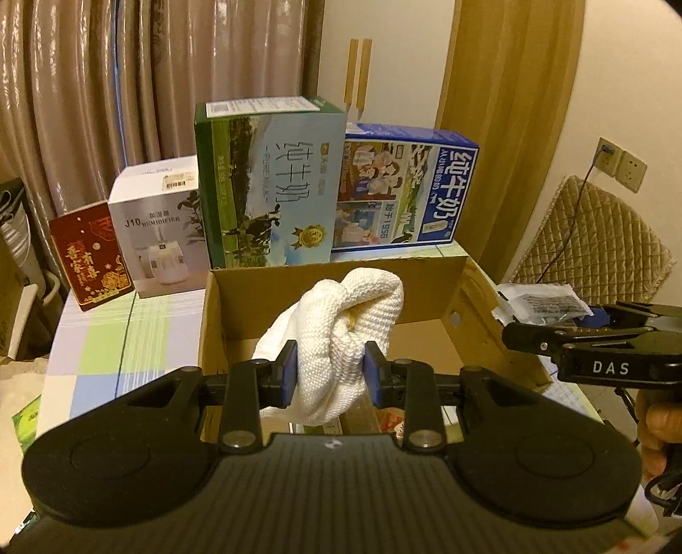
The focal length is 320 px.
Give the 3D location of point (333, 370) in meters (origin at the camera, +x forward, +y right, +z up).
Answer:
(0.139, 0.000, -0.045)

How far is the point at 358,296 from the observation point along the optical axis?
0.500ft

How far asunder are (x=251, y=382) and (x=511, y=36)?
0.796 meters

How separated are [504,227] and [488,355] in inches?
26.38

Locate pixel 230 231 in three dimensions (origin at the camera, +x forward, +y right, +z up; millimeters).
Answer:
(444, -148, 56)

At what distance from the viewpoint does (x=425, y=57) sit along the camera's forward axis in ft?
1.818

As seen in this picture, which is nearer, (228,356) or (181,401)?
(181,401)

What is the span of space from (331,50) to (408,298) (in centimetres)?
100.5

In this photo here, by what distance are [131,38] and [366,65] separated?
0.878 meters

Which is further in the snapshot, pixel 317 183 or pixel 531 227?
pixel 531 227

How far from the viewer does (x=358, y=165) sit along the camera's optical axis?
49.3 cm

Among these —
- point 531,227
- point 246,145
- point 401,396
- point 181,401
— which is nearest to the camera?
point 181,401

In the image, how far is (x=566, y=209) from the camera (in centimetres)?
71.2

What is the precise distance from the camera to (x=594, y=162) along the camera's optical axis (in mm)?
615

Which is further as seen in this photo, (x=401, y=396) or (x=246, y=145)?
(x=246, y=145)

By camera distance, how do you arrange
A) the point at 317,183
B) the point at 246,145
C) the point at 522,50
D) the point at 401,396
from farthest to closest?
the point at 522,50 → the point at 317,183 → the point at 246,145 → the point at 401,396

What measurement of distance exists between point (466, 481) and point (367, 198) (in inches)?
20.48

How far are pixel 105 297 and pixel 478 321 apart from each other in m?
0.569

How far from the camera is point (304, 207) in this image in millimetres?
466

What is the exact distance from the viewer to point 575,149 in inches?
26.98

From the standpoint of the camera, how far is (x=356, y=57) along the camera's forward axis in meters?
0.792

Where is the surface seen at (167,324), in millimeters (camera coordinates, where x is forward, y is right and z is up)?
(427, -248, -82)

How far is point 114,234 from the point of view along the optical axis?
390 mm
